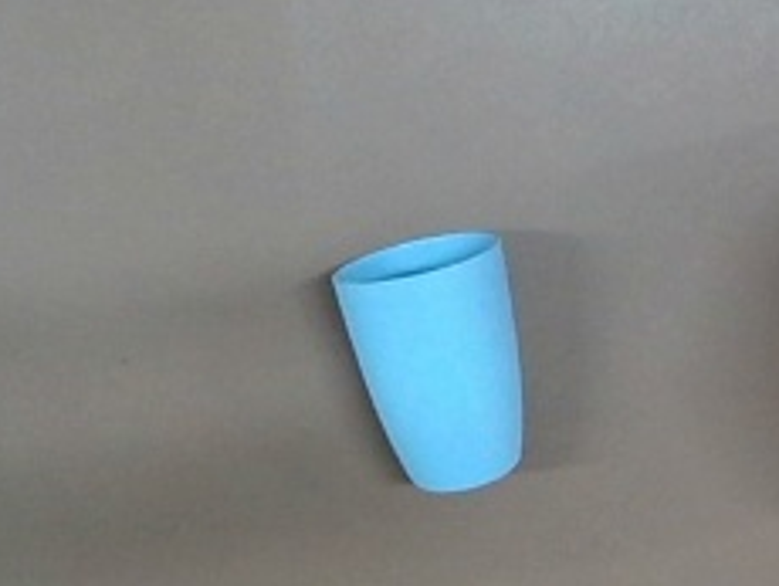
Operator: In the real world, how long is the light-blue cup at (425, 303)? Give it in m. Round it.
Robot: about 0.12m
